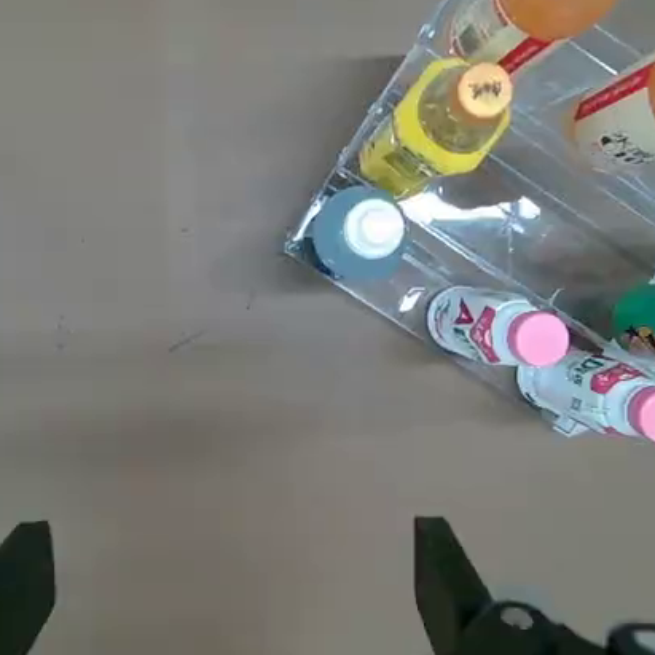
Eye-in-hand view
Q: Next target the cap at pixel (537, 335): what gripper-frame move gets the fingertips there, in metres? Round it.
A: 0.19m to the right; 0.00m up; 0.28m forward.
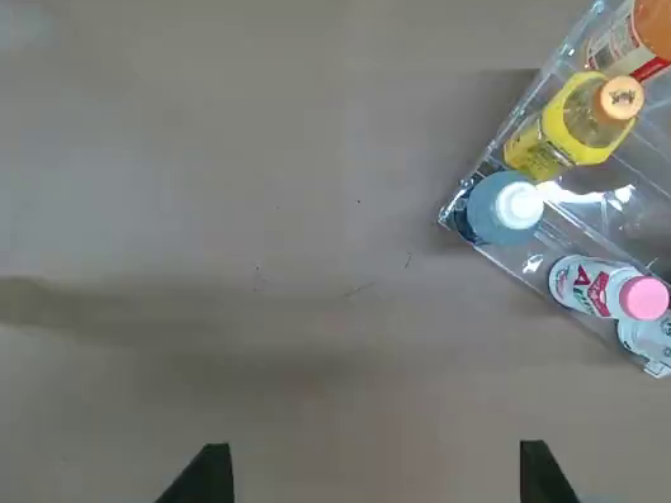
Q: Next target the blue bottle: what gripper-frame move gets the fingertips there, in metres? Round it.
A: 0.08m to the right; 0.07m up; 0.27m forward.
